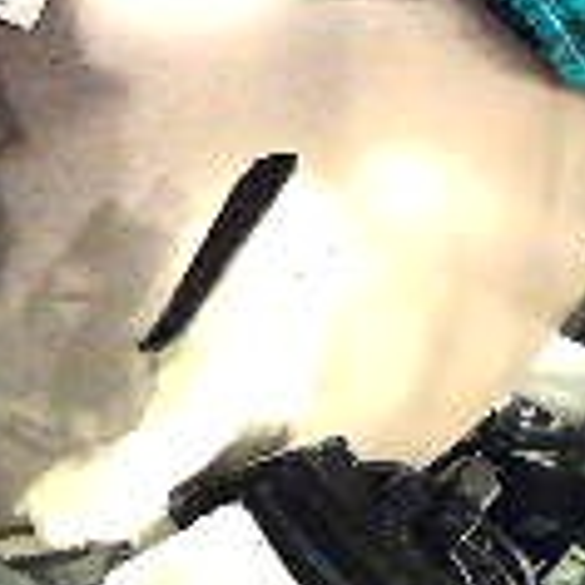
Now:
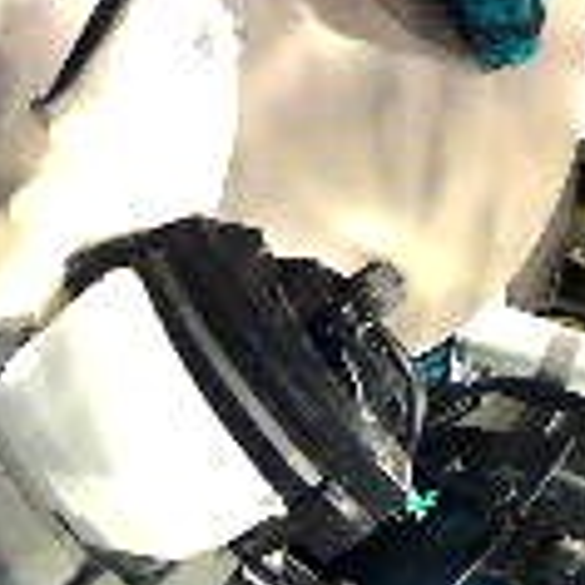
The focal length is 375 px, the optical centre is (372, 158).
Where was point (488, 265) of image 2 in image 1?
[543, 326]
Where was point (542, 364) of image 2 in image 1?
out of view
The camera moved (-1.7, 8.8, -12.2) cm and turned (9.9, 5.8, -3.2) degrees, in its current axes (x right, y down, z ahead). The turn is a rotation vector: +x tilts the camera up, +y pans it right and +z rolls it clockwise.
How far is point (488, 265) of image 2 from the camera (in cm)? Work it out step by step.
Same point in image 1: (543, 326)
Lens distortion: too large to triangulate
Depth by eye: about 40.5 cm
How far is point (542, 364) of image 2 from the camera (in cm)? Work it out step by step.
Same point in image 1: out of view, so can't triangulate
Depth by eye: about 41.7 cm
